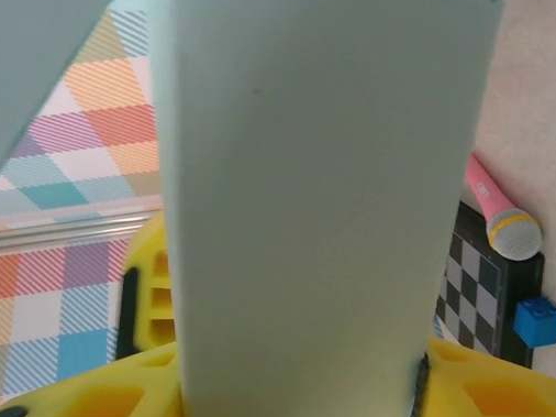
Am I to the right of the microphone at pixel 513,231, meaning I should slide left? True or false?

false

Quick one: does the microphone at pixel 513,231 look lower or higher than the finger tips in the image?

higher

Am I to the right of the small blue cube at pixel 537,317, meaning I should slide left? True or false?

false

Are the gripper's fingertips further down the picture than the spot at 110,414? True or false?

false

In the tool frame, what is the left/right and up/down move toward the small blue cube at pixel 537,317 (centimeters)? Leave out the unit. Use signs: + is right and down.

24.9, 23.7

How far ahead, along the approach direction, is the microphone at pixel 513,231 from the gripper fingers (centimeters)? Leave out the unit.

32.2

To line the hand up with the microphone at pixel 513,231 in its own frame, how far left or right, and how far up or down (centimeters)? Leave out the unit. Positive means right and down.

22.7, 16.2

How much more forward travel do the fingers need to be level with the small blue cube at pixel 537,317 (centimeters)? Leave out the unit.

27.6

